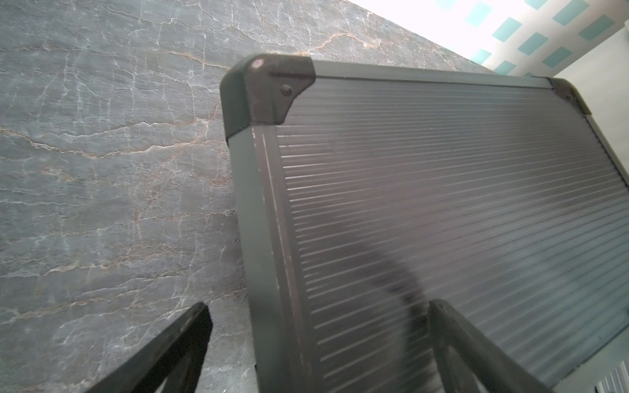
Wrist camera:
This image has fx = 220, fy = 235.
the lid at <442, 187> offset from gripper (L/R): 7.2 cm to the right
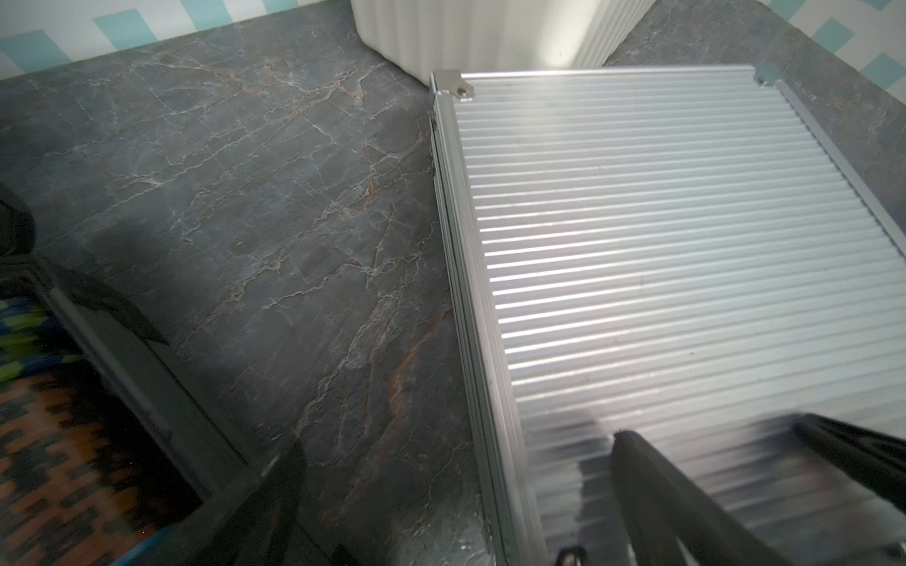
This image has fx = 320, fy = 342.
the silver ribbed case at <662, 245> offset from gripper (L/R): 8.5 cm to the right
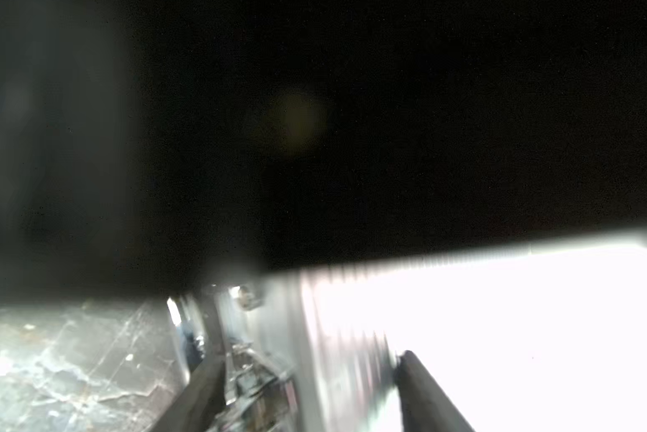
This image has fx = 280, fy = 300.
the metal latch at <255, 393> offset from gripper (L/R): 1.6 cm to the left
